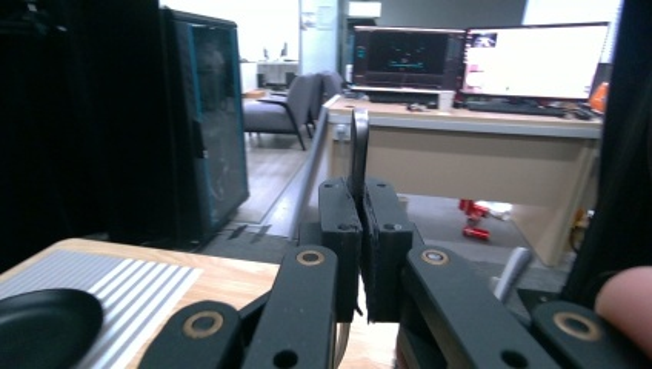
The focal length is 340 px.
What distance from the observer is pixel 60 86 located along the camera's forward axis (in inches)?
51.53

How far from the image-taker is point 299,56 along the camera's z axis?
15.732 feet

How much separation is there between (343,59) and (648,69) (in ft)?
13.447

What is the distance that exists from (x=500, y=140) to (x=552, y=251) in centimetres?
67.3

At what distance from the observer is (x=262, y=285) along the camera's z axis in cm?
54.4

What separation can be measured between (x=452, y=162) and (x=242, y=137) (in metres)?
1.247

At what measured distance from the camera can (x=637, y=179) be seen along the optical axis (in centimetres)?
106.2

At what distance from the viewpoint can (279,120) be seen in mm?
3392

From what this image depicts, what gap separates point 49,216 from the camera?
4.340 ft

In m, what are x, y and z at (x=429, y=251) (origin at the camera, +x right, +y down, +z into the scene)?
(0.023, 0.015, 0.073)

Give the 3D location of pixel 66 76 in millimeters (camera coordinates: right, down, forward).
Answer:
(-1018, -428, 1310)

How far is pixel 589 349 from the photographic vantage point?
0.167 ft

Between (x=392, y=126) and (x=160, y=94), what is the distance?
1015 millimetres

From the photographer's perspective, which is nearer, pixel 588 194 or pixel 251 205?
pixel 588 194

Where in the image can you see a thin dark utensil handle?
[357,146]

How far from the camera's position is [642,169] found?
3.434 feet

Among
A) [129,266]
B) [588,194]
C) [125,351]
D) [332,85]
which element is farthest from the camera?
[332,85]

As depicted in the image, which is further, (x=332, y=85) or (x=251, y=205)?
(x=332, y=85)
